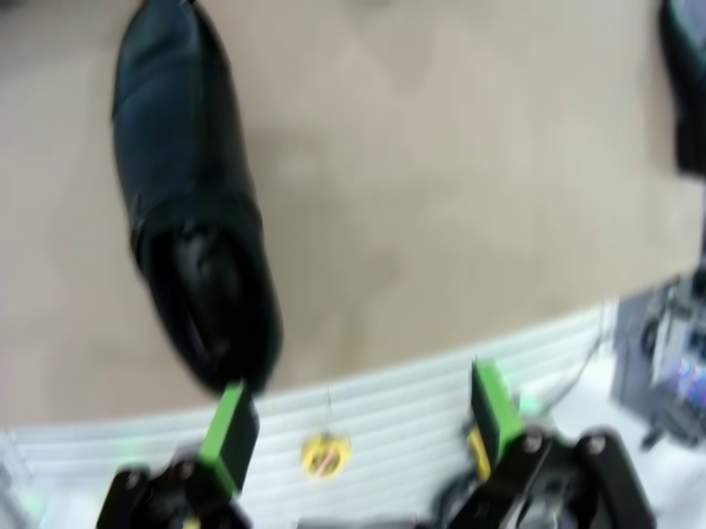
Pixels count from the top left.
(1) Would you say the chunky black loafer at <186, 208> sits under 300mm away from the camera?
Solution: yes
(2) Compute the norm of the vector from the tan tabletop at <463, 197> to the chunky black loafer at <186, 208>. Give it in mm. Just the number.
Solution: 232
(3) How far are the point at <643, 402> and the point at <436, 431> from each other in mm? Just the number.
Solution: 2401
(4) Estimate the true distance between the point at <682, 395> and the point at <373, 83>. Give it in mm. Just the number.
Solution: 3202
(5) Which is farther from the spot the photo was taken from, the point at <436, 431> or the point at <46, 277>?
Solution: point at <436, 431>
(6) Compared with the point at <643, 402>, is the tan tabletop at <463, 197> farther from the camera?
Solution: no
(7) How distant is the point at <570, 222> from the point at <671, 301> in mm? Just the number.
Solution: 2229
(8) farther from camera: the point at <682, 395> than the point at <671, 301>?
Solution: yes
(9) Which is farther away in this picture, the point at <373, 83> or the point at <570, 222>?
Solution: point at <570, 222>
